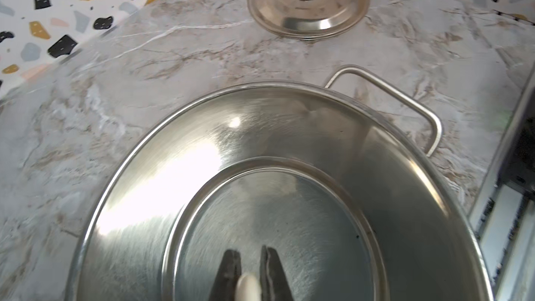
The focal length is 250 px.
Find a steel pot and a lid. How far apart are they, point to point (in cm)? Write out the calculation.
Steel pot: pixel (277, 165), depth ≈ 35.8 cm
Lid: pixel (307, 0), depth ≈ 53.4 cm
Gap in the image plane ≈ 30.8 cm
Depth gap = 53.4 - 35.8 = 17.6 cm
Distance = sqrt(gap in the image plane^2 + depth gap^2) = sqrt(30.8^2 + 17.6^2) = 35.5 cm
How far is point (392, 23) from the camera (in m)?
0.499
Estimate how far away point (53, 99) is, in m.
0.467
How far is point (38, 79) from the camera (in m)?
0.496
